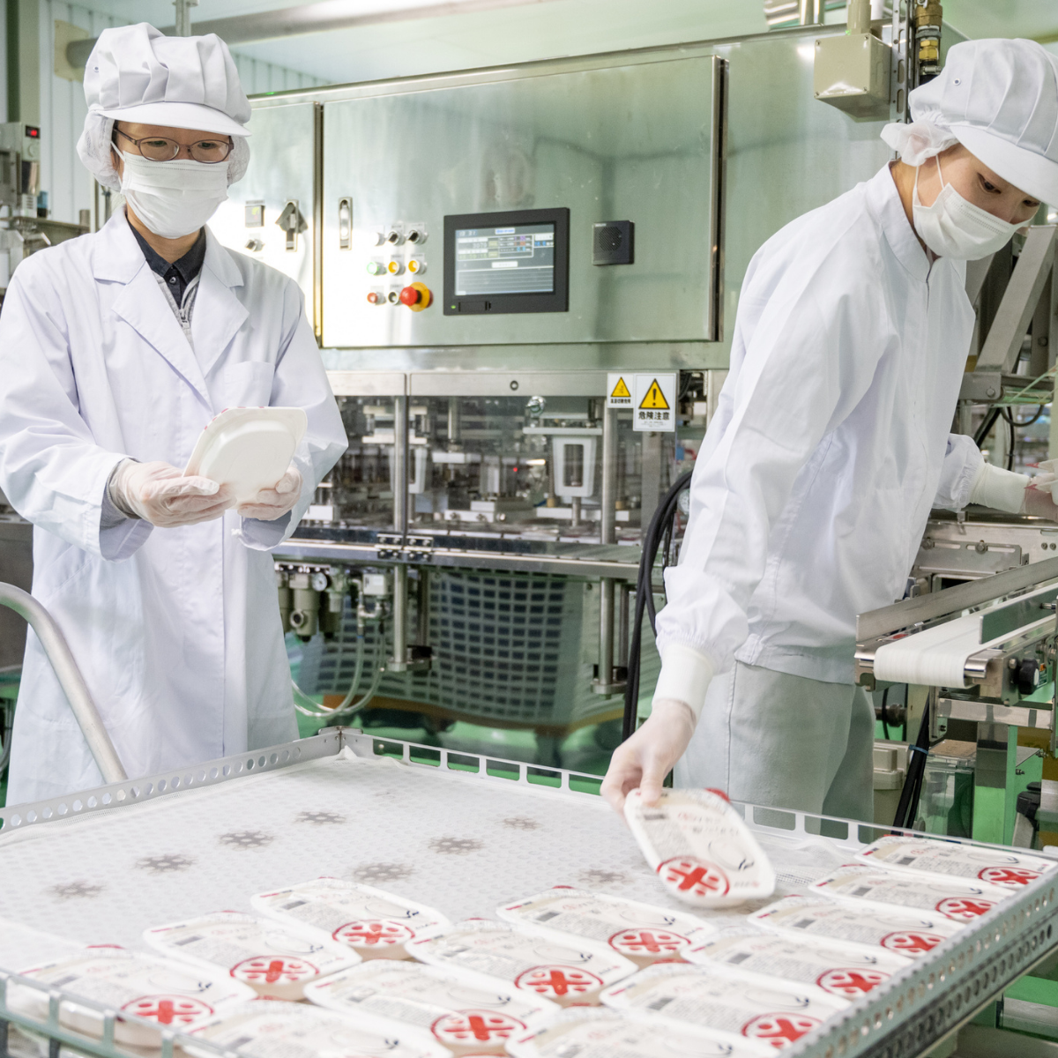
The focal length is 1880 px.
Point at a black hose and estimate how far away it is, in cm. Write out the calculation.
Position in the image: (646, 596)
Endpoints: (621, 740), (682, 473)
Size in the image = √((682 − 621)² + (740 − 473)²) = 274 px
Actual size ≈ 55.8 cm
Depth = focal length × actual size / size in the image = 1880 × 55.8 / 274 = 382.9 cm
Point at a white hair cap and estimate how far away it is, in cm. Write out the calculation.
Position in the image: (162, 92)
Endpoints: (85, 92), (244, 94)
Size in the image = √((244 − 85)² + (94 − 92)²) = 159 px
Actual size ≈ 22.3 cm
Depth = focal length × actual size / size in the image = 1880 × 22.3 / 159 = 263.7 cm
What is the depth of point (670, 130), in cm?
413.5
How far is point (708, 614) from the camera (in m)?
2.17
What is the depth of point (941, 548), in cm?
319.1
